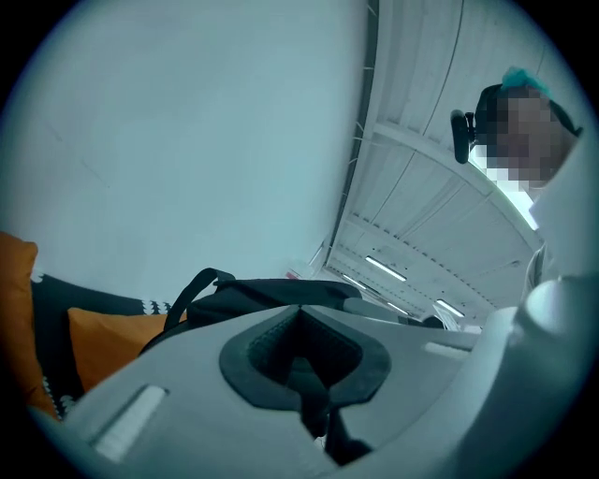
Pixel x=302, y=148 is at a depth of 30.8 inches.
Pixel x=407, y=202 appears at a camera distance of 71.6 inches.
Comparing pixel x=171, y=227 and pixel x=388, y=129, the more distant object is pixel x=388, y=129.
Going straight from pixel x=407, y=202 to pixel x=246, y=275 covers 92.6 inches.
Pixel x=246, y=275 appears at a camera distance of 38.1 inches.
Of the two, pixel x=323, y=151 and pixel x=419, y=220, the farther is pixel x=419, y=220.
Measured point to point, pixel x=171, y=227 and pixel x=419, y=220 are 112.0 inches apart.
